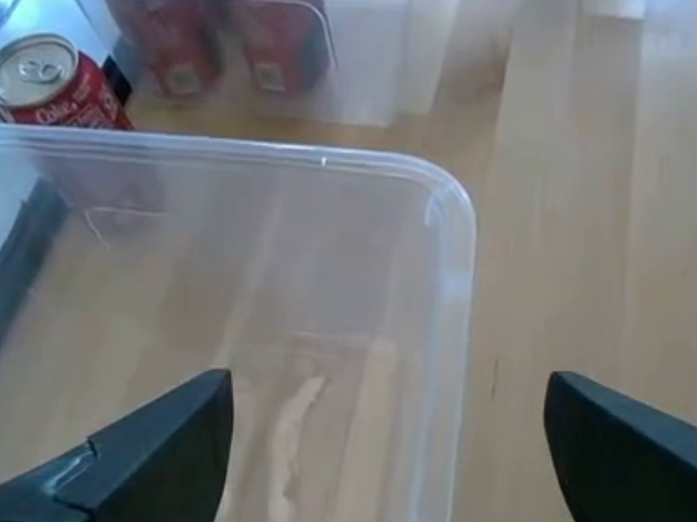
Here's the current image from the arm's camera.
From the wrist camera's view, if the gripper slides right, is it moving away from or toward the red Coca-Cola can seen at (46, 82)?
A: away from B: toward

A: away from

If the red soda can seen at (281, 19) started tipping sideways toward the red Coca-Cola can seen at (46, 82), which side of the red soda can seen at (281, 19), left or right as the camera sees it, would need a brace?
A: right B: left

B: left

